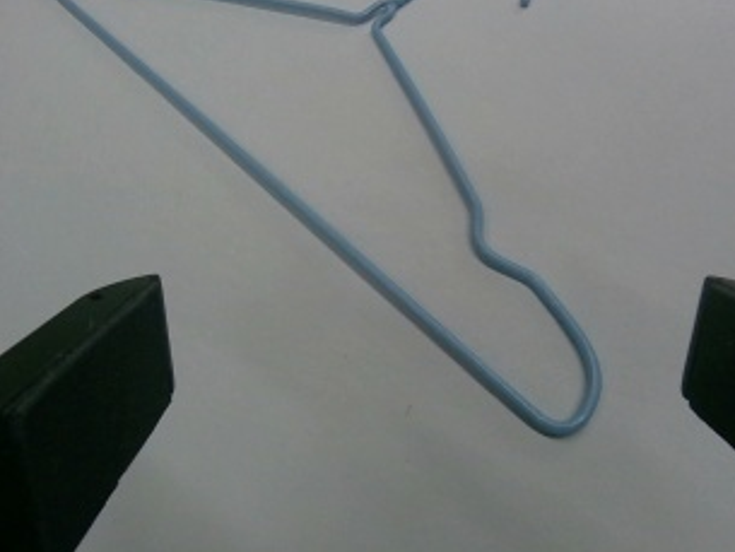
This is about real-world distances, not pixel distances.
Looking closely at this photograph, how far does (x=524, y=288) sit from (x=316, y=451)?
9.2cm

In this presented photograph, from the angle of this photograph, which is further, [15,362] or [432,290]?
[432,290]

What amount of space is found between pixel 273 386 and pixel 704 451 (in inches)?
5.44

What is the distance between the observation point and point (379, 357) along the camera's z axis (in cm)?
18.3

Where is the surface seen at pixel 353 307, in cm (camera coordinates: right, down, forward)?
(-0.5, 1.2, 19.4)

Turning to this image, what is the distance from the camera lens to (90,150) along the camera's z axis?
0.250 meters

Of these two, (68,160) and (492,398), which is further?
(68,160)

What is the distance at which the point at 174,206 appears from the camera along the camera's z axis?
0.746 ft

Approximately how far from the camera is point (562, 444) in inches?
6.42

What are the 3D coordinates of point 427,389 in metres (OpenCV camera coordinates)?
(0.020, 0.038, 0.176)

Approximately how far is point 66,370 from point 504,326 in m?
0.147

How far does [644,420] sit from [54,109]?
0.976ft

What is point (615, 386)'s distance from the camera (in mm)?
169

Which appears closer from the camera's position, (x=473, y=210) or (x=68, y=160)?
(x=473, y=210)

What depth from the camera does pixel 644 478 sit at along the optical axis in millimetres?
155

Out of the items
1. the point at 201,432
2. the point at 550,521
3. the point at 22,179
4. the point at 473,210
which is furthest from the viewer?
the point at 22,179

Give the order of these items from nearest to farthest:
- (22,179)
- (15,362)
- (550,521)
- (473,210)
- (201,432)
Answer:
(15,362)
(550,521)
(201,432)
(473,210)
(22,179)

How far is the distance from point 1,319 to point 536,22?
0.276m

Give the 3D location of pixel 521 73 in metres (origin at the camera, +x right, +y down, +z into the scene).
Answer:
(0.072, -0.095, 0.243)

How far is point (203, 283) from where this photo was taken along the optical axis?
0.678 feet

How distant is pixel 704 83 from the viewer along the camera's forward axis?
0.227 meters

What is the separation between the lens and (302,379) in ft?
0.599

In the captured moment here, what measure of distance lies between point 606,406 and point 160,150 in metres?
0.214
